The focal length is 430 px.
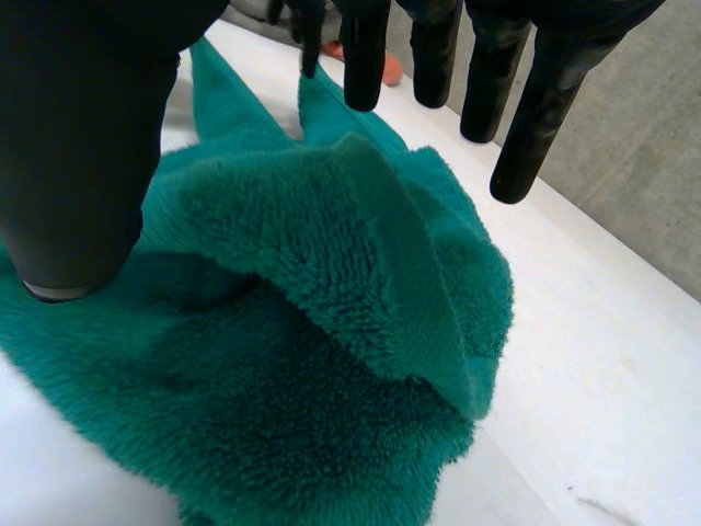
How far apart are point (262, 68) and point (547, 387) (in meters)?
0.44

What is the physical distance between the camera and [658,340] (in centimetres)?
40.5

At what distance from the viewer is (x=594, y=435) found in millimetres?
254

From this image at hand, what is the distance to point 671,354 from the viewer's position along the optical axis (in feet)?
1.29

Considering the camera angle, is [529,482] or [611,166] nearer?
[529,482]

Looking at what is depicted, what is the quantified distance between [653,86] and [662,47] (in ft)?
0.16

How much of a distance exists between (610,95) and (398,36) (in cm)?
43.9

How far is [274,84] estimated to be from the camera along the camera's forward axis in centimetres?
47.7

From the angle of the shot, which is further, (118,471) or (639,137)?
(639,137)

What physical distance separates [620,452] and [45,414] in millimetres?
292

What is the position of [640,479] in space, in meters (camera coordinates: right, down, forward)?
(0.166, 0.125, 0.242)

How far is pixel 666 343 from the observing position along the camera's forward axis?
0.41 m

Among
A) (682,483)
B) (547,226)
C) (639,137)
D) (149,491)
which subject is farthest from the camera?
(639,137)

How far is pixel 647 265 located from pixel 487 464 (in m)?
0.54

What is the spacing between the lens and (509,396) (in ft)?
0.82

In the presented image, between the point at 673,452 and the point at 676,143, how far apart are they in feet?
1.57

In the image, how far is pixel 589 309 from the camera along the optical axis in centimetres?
38.6

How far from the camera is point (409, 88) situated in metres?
0.78

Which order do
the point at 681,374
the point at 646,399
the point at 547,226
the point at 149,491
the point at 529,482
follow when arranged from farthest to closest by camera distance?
the point at 547,226, the point at 681,374, the point at 646,399, the point at 529,482, the point at 149,491

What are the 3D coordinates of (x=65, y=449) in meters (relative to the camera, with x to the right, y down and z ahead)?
(-0.091, 0.062, 0.138)

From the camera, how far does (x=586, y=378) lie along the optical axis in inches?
11.70

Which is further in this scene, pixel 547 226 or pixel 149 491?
pixel 547 226

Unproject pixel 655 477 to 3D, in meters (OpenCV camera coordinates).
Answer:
(0.180, 0.127, 0.249)
